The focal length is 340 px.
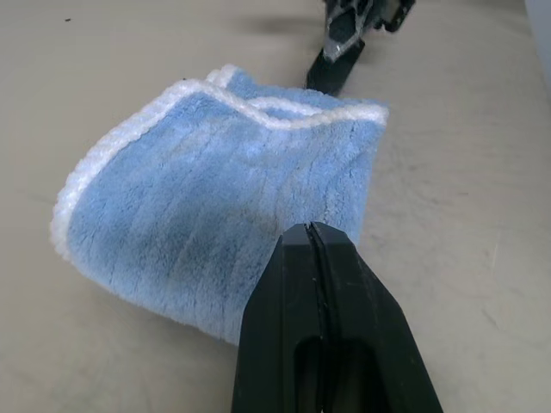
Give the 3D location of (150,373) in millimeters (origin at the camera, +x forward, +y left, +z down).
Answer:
(142, 53, 70)

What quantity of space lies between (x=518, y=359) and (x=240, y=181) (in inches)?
5.35

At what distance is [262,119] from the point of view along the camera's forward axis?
17.5 centimetres

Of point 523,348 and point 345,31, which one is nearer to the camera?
point 523,348

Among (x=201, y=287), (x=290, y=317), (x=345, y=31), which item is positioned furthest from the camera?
(x=345, y=31)

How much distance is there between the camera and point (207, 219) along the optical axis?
13.0 cm

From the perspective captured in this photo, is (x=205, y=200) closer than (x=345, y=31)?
Yes

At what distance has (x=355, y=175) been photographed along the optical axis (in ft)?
0.484

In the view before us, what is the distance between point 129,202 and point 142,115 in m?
0.053

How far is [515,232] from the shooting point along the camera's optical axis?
0.172 meters

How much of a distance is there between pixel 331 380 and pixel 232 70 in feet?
0.611

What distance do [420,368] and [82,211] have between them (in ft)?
0.418

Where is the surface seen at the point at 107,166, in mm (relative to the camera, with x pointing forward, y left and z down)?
(142, 71, -17)

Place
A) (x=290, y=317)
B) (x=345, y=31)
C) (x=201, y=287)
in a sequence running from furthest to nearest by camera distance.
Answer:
(x=345, y=31) > (x=201, y=287) > (x=290, y=317)

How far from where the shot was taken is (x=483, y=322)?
0.481ft

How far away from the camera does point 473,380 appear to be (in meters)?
0.134

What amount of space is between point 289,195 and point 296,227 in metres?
0.048

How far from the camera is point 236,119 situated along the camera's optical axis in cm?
17.4

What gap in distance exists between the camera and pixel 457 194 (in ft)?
0.621

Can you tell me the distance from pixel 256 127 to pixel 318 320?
127 mm

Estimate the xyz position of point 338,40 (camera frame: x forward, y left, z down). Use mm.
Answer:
(206, -38, -103)

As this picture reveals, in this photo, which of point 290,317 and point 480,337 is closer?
point 290,317

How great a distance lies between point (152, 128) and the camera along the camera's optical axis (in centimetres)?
15.6
